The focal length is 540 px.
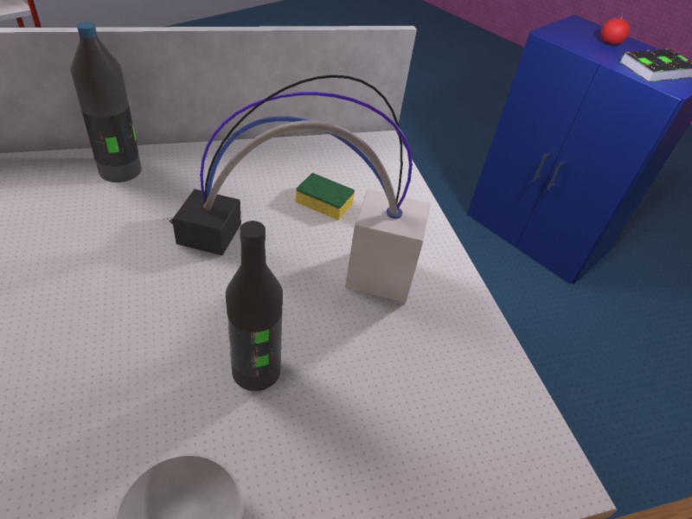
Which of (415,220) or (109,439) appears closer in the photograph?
(109,439)

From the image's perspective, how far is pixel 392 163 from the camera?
128.7 cm

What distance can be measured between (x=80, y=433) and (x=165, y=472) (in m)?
0.15

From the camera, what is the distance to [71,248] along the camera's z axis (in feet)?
3.24

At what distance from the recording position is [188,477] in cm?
70.4

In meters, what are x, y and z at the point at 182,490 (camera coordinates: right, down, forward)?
(-0.213, 0.301, 0.701)

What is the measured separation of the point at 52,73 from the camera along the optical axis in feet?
3.56

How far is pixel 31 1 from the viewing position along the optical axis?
1.91 meters

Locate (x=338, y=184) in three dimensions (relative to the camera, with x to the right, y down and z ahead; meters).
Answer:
(-0.016, -0.159, 1.142)

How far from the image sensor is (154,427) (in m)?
0.76

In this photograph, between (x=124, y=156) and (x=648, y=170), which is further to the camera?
(x=648, y=170)

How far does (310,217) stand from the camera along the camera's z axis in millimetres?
1117

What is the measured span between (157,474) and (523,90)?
1.68 meters

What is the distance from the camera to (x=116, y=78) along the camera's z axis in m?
0.99

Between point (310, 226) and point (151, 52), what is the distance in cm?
48.6

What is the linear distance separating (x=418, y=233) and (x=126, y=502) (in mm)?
562
